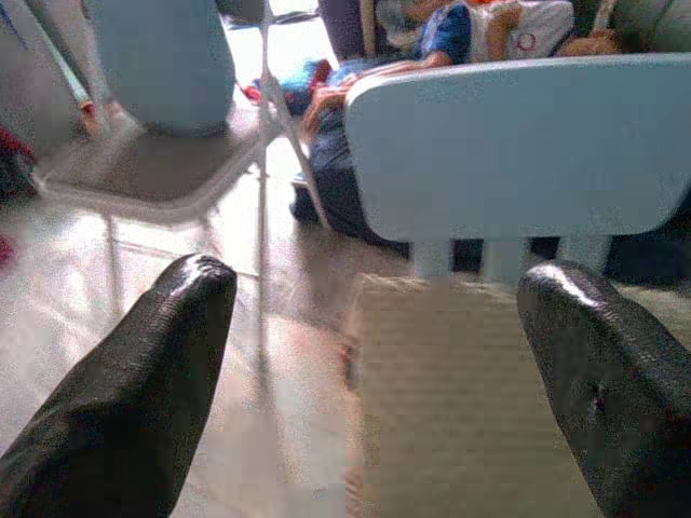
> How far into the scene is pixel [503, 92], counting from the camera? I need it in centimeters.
40.8 centimetres.
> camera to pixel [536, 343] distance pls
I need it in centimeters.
9.6 centimetres.
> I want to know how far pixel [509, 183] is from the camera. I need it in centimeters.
46.0 centimetres.
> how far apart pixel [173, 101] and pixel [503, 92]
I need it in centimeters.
62.2 centimetres.
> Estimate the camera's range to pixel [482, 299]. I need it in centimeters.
48.6 centimetres.
